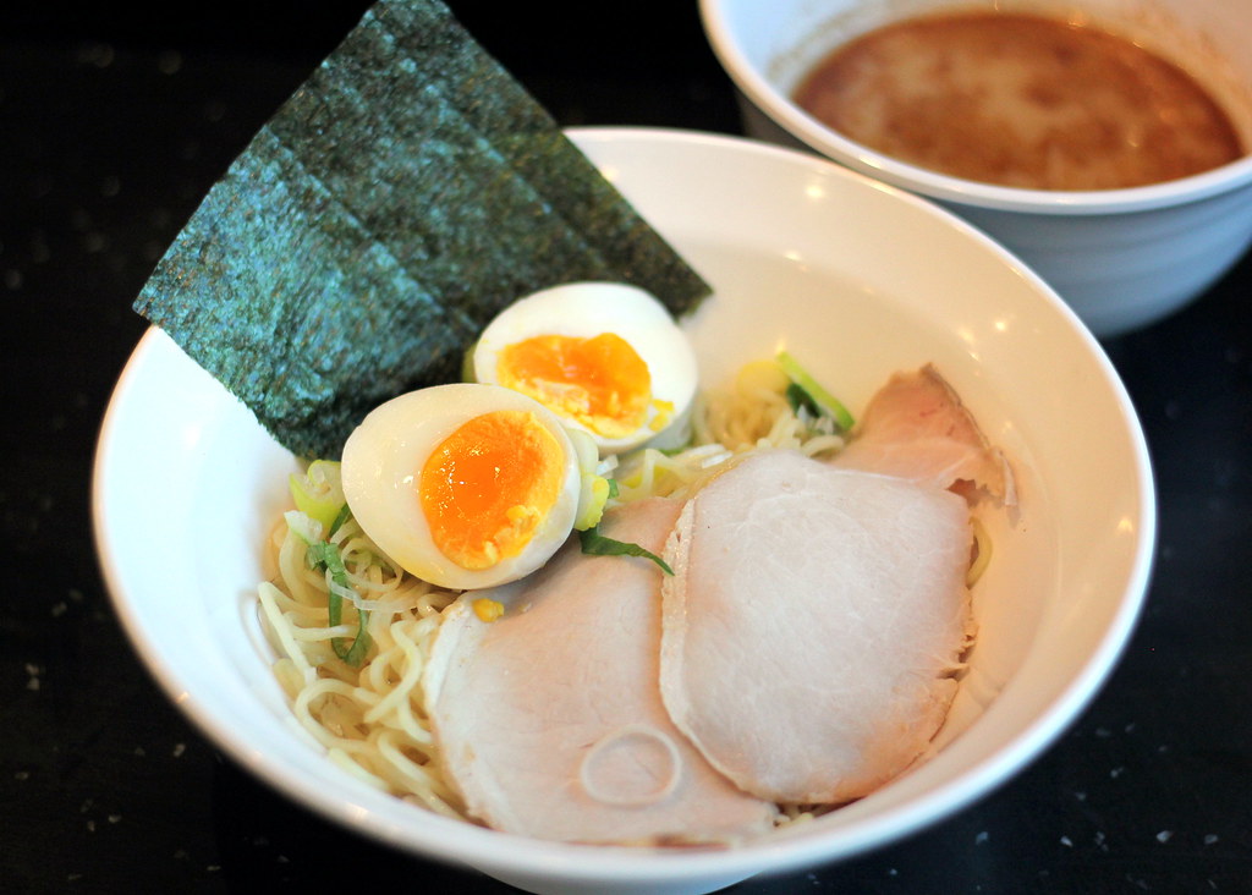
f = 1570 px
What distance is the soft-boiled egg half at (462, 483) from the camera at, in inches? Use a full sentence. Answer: The soft-boiled egg half at (462, 483) sits 14.6 inches from the camera.
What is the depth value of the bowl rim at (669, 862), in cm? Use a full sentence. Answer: The camera is separated from the bowl rim at (669, 862) by 29.0 centimeters.
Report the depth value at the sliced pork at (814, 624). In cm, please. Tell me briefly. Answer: The depth of the sliced pork at (814, 624) is 35.2 centimeters.
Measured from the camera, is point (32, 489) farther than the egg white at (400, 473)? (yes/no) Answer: yes
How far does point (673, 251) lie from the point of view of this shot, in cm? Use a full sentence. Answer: From the viewpoint of this photo, point (673, 251) is 43.1 centimeters away.
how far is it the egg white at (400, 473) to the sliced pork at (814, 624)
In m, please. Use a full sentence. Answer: Taking depth into account, the egg white at (400, 473) and the sliced pork at (814, 624) are 0.103 meters apart.
